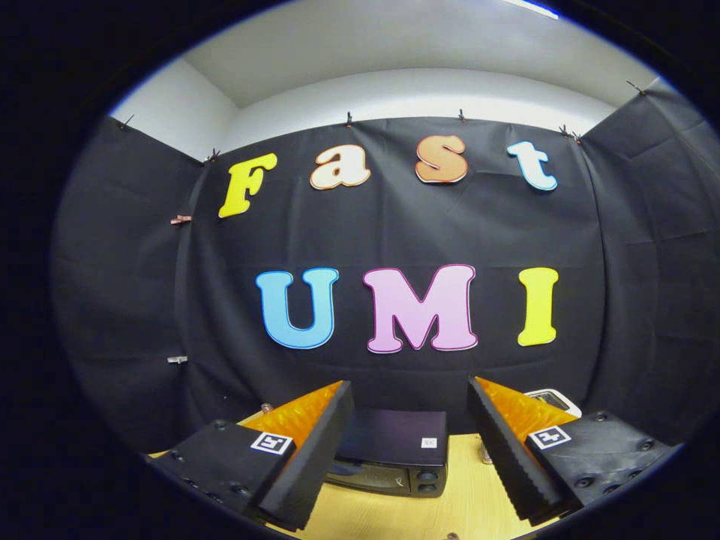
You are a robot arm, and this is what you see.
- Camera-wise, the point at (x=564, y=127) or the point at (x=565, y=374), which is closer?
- the point at (x=565, y=374)
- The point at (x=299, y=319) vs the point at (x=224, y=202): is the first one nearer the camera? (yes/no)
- yes
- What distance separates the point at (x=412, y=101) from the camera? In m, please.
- 0.967 metres
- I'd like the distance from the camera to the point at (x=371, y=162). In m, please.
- 0.871 metres
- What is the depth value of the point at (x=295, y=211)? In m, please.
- 0.900 metres
